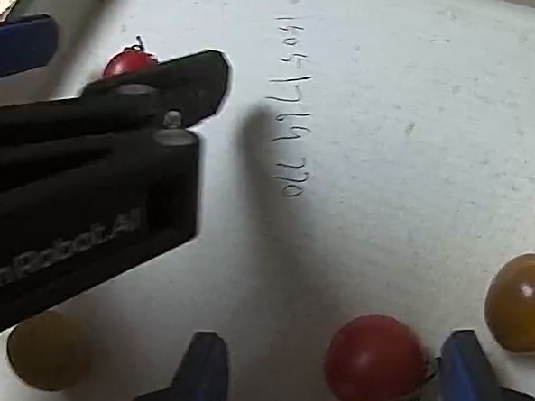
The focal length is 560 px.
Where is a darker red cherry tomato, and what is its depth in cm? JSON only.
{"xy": [373, 358], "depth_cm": 11.8}
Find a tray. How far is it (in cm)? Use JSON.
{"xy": [447, 155], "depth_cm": 14.7}
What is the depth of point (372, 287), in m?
0.141
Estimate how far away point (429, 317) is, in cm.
13.5
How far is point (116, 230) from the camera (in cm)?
8.3
